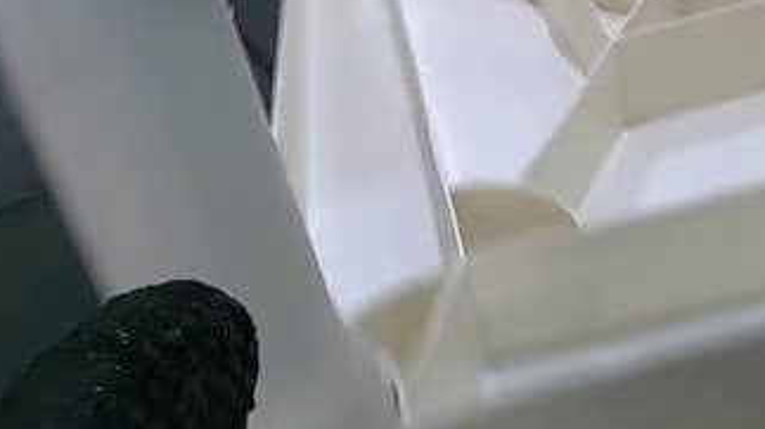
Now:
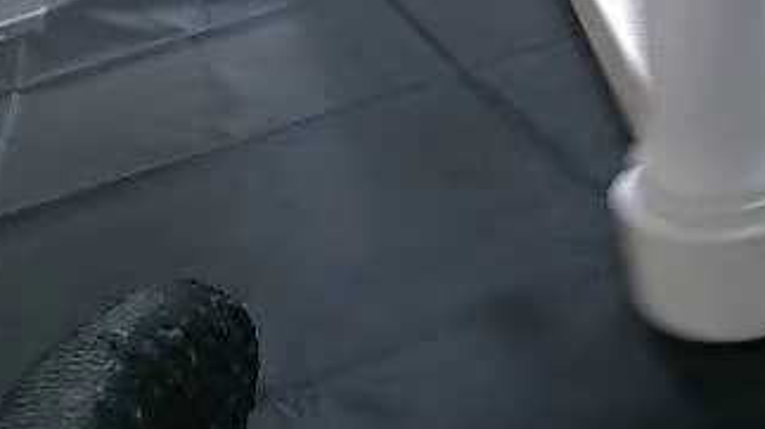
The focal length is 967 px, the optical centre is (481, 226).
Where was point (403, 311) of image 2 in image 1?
hidden
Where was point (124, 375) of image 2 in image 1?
on the gripper
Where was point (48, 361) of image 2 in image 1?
on the gripper
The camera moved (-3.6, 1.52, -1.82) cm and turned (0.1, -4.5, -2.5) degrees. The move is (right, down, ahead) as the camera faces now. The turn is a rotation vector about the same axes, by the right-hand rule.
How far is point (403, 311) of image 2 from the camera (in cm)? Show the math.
Match in image 1: hidden, so can't triangulate
Estimated depth ~ 27.2 cm
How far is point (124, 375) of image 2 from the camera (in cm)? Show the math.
Match in image 1: it moves with the camera, so can't triangulate
Estimated depth ~ 7.6 cm
